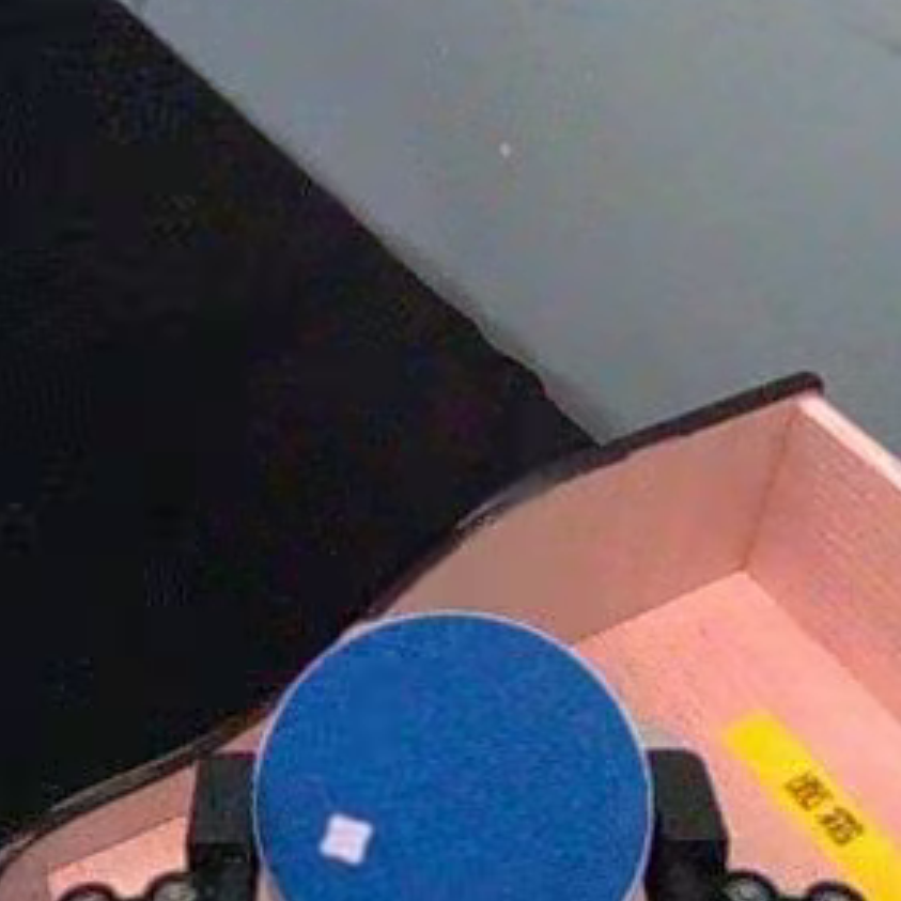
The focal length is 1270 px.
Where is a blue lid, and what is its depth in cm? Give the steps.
Location: (418, 889)
Opposite edges: (258, 806), (649, 806)
Size in pixels = 649 − 258 = 391 px
Physical size ≈ 4.6 cm
Depth = focal length × physical size ÷ size in pixels = 1270 × 4.6 ÷ 391 = 14.9 cm
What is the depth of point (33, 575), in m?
0.404
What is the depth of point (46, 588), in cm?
39.9
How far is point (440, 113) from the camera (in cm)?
50.4
